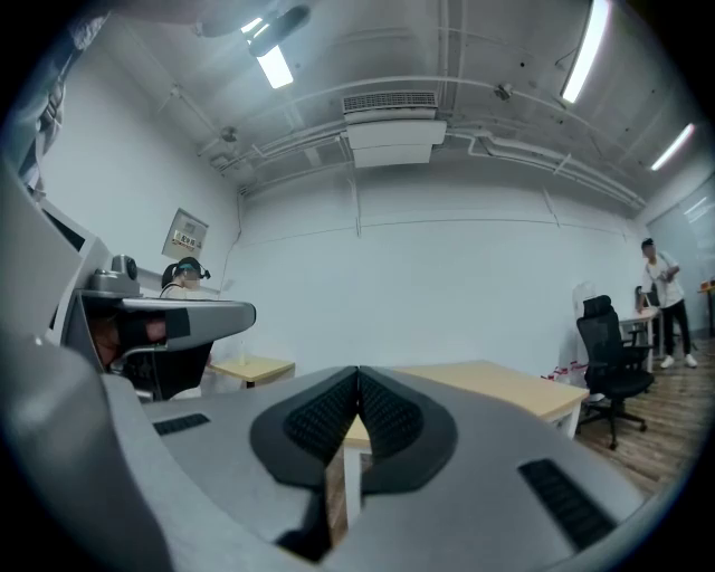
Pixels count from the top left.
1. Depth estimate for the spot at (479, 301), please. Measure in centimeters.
117.5 cm
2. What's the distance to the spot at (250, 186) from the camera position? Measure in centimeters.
165.7 cm
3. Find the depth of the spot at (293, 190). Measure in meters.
1.717 m
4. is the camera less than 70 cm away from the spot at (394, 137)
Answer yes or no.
no
